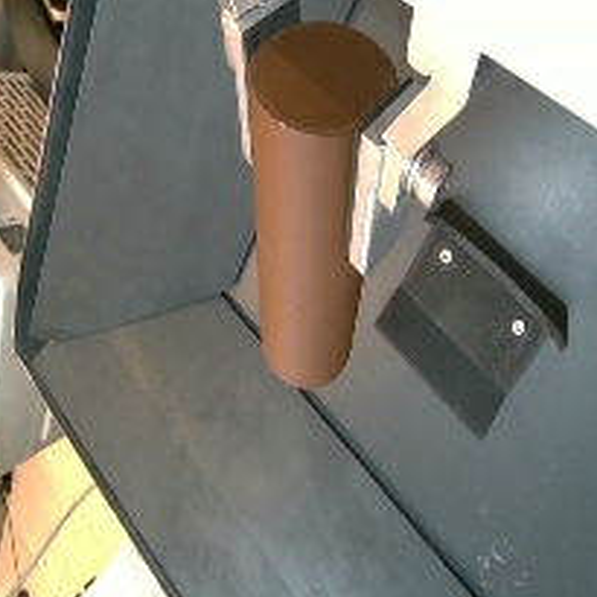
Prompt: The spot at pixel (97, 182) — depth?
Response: 45.6cm

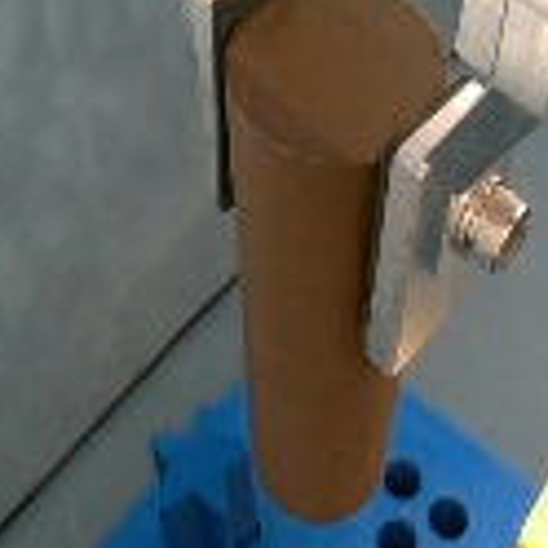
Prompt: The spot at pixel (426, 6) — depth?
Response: 60.8cm

